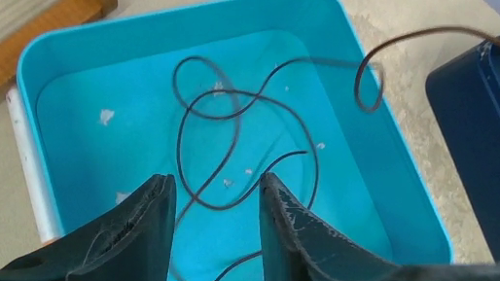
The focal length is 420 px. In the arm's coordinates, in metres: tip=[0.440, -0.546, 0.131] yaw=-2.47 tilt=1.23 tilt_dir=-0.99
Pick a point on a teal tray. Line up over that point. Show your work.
Teal tray: pixel (208, 12)
Where the gripper would land: (180, 221)
Error right in the picture ≈ 0.004 m
Error up in the picture ≈ 0.109 m
Picture right, in the arm's axes = (cos(yaw), sin(yaw)) = (cos(-2.47), sin(-2.47)) = (-0.783, -0.622)
Picture up, in the arm's axes = (-sin(yaw), cos(yaw)) = (0.622, -0.783)
Move = error right · picture right + error up · picture up = 0.004 · (-0.783, -0.622) + 0.109 · (0.622, -0.783) = (0.065, -0.088) m
New position = tip + move = (0.440, -0.546) + (0.065, -0.088) = (0.505, -0.634) m
Length of the move = √(0.065² + (-0.088)²) = 0.109 m
Lined up before moving (within 0.02 m)? 0.109 ≥ 0.02, so no
